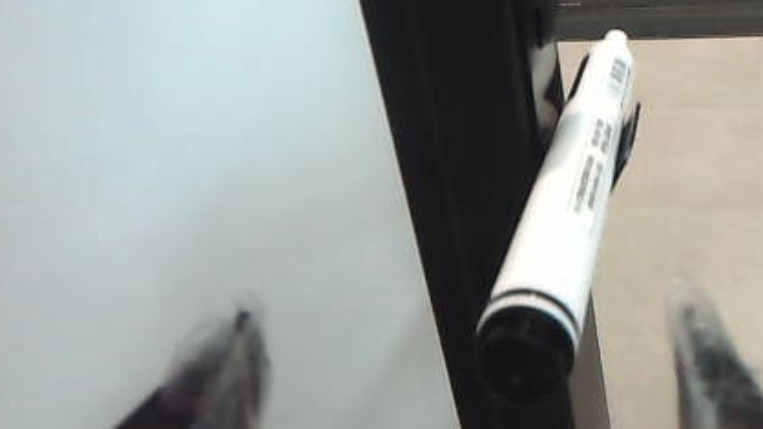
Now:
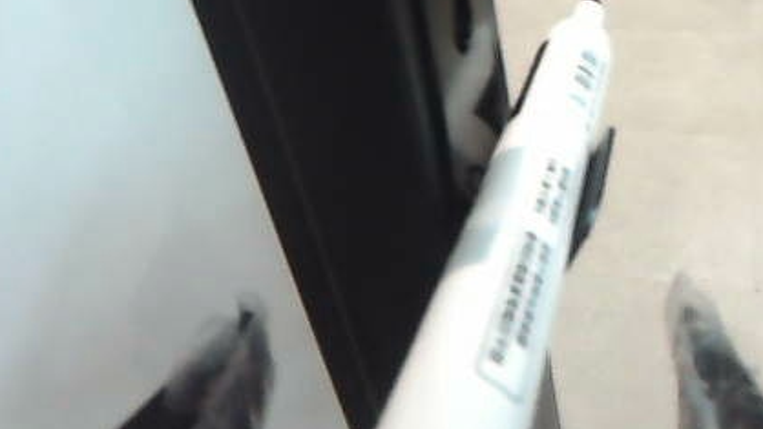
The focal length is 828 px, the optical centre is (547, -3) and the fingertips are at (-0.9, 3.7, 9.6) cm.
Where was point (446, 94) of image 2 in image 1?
[532, 72]
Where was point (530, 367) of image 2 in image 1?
[595, 222]
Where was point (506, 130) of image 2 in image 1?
[567, 105]
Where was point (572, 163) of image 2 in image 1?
[612, 123]
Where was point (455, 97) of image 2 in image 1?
[536, 78]
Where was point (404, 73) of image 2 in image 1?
[509, 55]
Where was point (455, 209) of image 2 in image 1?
[538, 149]
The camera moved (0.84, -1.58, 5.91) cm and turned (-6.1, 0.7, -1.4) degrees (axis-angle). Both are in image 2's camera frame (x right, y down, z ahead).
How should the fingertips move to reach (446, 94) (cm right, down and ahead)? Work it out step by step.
In image 1: (532, 72)
Lens distortion: small
With the camera's turn undone = (532, 72) rotated by (6.1, -0.7, 1.4) degrees = (521, -17)
Shift in y = -17 - 94 = -111 px
Pixels from centre = -17 - (-3) = -14 px
Depth = (focal length * move down - pixels from centre * move ahead) / shift = (828 * (-1.58) - (-14) * 5.91) / (-111) = (-1308.24 - (-82.74)) / (-111) = -1225.5 / (-111) = 11.0 cm
Right of the camera = (x - centre x) * depth / focal length = (446 - 547) * 11.0 / 828 = -1.3 cm
Down from the camera = (y - centre y) * depth / focal length = (94 - (-3)) * 11.0 / 828 = 1.3 cm
From the fingertips = (right, down, depth) - fingertips = (-1.3, 1.3, 11.0) - (-0.9, 3.7, 9.6) = (-0.4, -2.4, 1.4) cm
If I closed now, would that point be between the fingertips? no
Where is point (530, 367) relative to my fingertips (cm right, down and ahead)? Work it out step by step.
In image 1: (595, 222)
Lens distortion: small
With the camera's turn undone = (595, 222) rotated by (6.1, -0.7, 1.4) degrees = (580, 131)
Shift in y = 131 - 367 = -236 px
Pixels from centre = 131 - (-3) = 134 px
Depth = (focal length * move down - pixels from centre * move ahead) / shift = (828 * (-1.58) - 134 * 5.91) / (-236) = (-1308.24 - 791.94) / (-236) = -2100.18 / (-236) = 8.9 cm
Right of the camera = (x - centre x) * depth / focal length = (530 - 547) * 8.9 / 828 = -0.2 cm
Down from the camera = (y - centre y) * depth / focal length = (367 - (-3)) * 8.9 / 828 = 4.0 cm
From the fingertips = (right, down, depth) - fingertips = (-0.2, 4.0, 8.9) - (-0.9, 3.7, 9.6) = (0.7, 0.3, -0.7) cm
If I closed now, would that point be between the fingertips? yes
